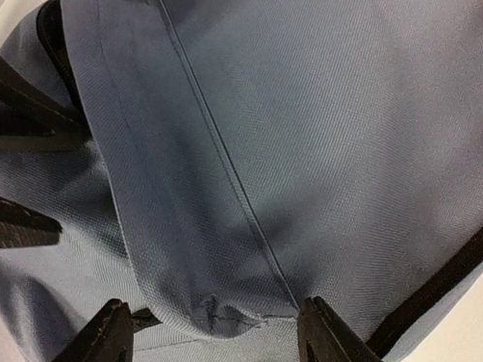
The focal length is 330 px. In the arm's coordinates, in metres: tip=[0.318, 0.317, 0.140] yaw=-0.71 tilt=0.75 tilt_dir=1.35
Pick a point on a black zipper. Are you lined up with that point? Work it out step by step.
Black zipper: at (473, 251)
Going straight down, the gripper lands at: (261, 286)
Offset right in the image ~ 0.099 m
Offset up in the image ~ 0.006 m
Image right, in the arm's axes = (cos(yaw), sin(yaw)) = (cos(-0.71), sin(-0.71)) = (0.758, -0.652)
Image up, in the arm's axes = (-sin(yaw), cos(yaw)) = (0.652, 0.758)
Move = offset right * image right + offset up * image up = 0.099 * (0.758, -0.652) + 0.006 * (0.652, 0.758) = (0.079, -0.060) m
New position = tip + move = (0.318, 0.317) + (0.079, -0.060) = (0.397, 0.257) m
Length of the move = sqrt(0.079**2 + (-0.060)**2) = 0.099 m
Lined up (within 0.02 m)? 0.099 >= 0.02, so no
